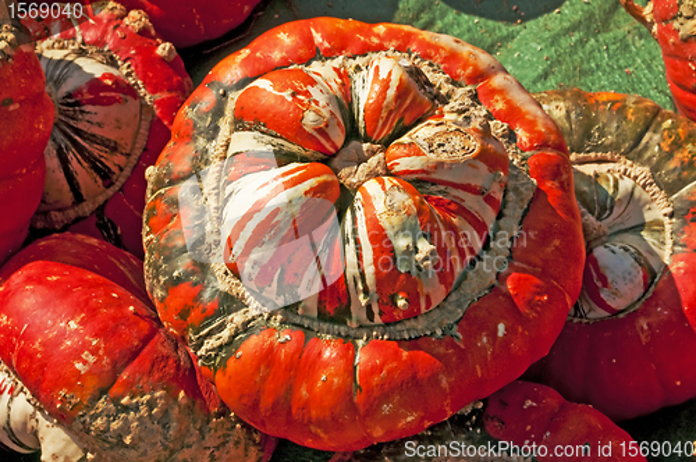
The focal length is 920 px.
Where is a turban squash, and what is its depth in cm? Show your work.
Location: (361, 231)
Opposite edges: (148, 252), (578, 210)
Size in the image = sqrt((578 - 148)^2 + (252 - 210)^2) = 432 px
Physical size: about 24.0 cm
Depth = focal length * physical size / size in the image = 920 * 24.0 / 432 = 51.1 cm
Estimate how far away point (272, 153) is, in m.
0.51
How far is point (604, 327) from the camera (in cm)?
59.0
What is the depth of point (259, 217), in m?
0.49
